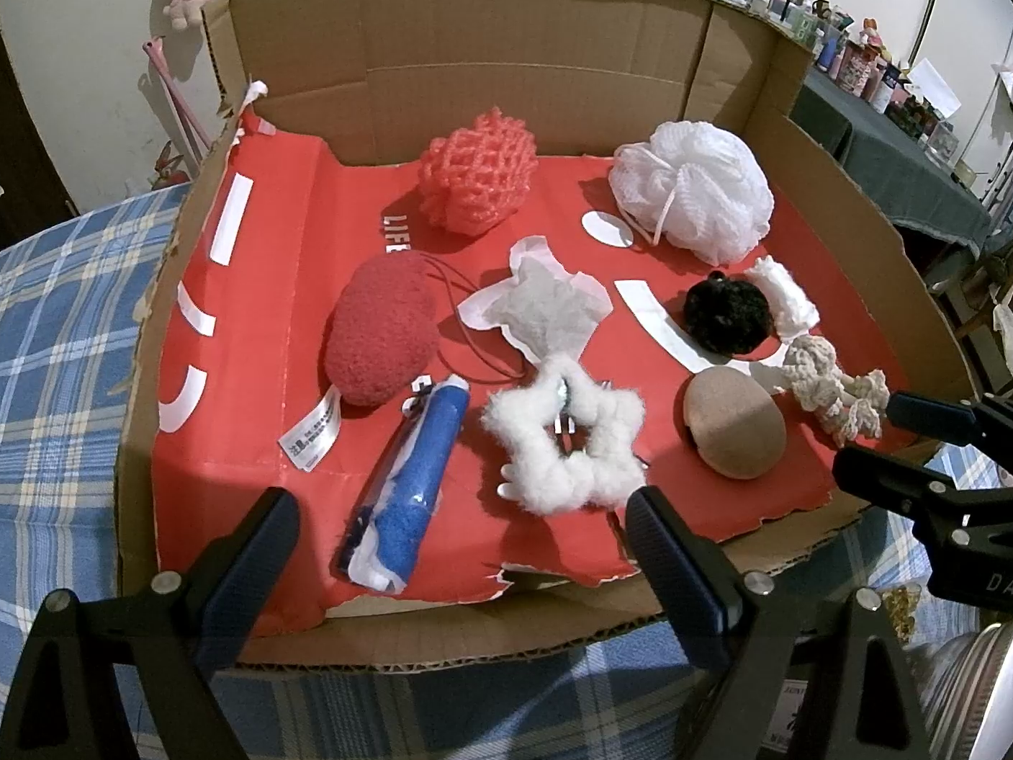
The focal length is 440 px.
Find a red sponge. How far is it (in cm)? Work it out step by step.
Pixel: (381, 343)
Edges: (331, 328), (436, 328)
Size in the image = 436 − 331 = 105 px
Real size ≈ 3.9 cm
Distance = focal length × real size ÷ size in the image = 440 × 3.9 ÷ 105 = 16.3 cm
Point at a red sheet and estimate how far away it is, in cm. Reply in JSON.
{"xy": [314, 216], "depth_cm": 20.5}
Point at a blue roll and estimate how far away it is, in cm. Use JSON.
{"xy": [389, 525], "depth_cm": 12.4}
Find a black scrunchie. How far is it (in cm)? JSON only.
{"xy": [726, 314], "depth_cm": 17.1}
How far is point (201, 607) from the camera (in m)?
0.06
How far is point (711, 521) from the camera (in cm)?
14.4
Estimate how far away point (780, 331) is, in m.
0.20
